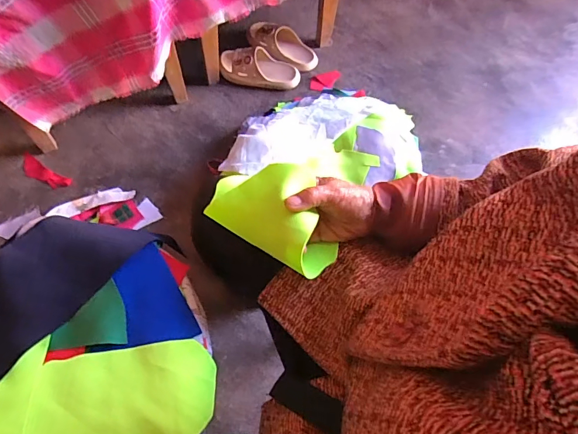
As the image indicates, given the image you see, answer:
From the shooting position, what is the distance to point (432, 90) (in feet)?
3.733

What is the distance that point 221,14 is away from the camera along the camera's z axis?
0.794 m

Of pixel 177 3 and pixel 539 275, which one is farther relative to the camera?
pixel 177 3

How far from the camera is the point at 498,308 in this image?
0.652 ft

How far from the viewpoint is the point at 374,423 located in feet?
0.792

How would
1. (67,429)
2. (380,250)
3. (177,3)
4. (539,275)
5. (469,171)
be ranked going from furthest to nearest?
1. (469,171)
2. (177,3)
3. (380,250)
4. (67,429)
5. (539,275)

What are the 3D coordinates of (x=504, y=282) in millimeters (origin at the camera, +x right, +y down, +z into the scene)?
(137, 42, 264)

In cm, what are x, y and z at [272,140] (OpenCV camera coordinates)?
(-3.7, -16.5, 88.4)

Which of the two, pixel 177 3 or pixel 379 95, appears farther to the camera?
pixel 379 95

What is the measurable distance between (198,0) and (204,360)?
25.91 inches

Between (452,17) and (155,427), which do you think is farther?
(452,17)

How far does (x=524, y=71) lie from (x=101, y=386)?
1.306 meters

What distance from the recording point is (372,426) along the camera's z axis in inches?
9.47

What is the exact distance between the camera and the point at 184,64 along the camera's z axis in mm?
1099

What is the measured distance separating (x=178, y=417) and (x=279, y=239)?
19.3 centimetres

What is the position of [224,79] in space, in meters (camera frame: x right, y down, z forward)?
(-0.179, -0.380, 1.129)

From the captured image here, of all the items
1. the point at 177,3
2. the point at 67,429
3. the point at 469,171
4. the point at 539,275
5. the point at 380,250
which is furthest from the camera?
the point at 469,171

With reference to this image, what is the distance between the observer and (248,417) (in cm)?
77.7

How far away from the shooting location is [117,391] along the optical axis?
0.390 m

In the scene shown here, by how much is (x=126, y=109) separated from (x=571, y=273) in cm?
106.5

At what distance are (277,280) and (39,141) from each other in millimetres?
812

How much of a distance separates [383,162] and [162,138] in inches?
21.11

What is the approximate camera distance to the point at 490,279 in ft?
0.904
